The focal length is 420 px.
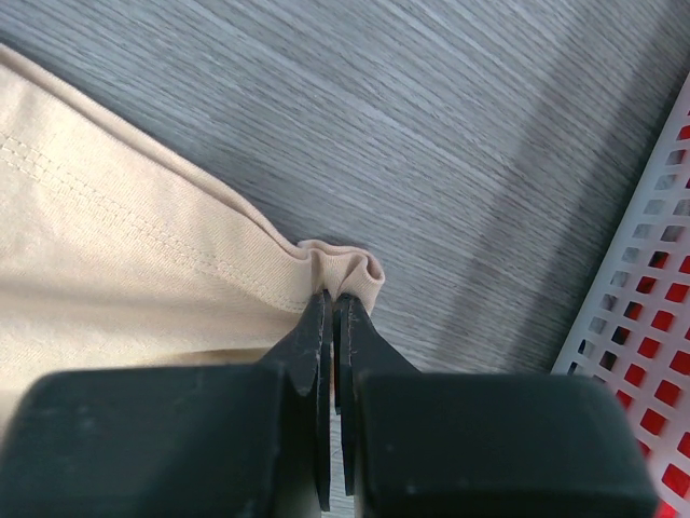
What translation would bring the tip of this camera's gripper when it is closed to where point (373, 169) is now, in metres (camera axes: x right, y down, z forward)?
(0.012, -0.049, 0.000)

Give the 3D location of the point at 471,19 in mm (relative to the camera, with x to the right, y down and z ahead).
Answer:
(45, -85, 150)

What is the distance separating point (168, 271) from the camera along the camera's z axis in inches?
5.14

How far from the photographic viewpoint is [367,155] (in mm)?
148

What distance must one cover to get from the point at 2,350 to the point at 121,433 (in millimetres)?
123

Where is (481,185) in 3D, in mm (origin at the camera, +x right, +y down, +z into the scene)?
(53, -29, 166)

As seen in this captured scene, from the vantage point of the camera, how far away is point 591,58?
0.559 feet

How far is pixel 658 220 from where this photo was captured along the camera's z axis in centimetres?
16.3

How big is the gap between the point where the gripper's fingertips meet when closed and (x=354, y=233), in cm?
2.8

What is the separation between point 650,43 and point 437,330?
0.153 meters

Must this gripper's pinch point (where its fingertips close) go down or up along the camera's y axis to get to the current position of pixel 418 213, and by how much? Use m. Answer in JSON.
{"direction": "up", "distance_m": 0.035}

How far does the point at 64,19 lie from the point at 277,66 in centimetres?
5.8

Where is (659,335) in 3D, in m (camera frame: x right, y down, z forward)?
(0.107, 0.026, 0.143)

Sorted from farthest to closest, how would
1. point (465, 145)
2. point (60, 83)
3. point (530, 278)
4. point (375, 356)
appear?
point (530, 278)
point (465, 145)
point (60, 83)
point (375, 356)

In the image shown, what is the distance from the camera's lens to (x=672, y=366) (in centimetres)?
13.4

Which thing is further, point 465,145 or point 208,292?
point 465,145

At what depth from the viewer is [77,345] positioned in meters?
0.128

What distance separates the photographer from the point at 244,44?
0.418 ft

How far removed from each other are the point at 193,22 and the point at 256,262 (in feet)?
0.243

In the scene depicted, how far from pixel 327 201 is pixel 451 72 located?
65 millimetres

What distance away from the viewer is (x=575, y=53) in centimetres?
16.7

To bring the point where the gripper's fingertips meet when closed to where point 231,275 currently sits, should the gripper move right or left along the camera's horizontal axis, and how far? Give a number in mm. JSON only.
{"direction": "left", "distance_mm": 35}

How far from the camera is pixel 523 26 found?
157mm

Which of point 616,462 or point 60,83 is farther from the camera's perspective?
point 60,83

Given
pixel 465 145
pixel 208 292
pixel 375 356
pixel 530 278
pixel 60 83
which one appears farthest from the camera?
pixel 530 278

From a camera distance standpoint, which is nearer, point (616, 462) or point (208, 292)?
point (616, 462)

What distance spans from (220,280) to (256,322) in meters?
0.020
